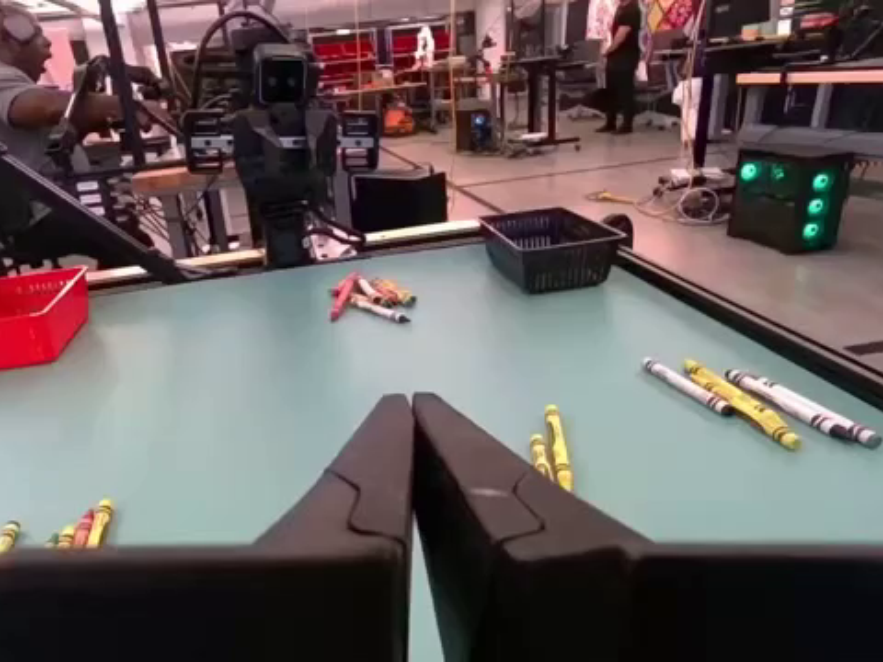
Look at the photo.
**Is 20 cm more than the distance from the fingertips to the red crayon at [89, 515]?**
no

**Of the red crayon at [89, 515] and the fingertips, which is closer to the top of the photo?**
the fingertips

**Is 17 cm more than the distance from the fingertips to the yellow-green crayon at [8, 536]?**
no

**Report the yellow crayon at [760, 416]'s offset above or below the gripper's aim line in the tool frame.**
down by 12.7 cm

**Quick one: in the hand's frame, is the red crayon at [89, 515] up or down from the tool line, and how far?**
down by 17.2 cm

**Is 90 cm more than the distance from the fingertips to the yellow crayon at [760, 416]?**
yes

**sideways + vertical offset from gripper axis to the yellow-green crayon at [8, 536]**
left by 21.4 cm / down by 18.0 cm

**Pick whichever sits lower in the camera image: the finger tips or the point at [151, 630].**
the point at [151, 630]

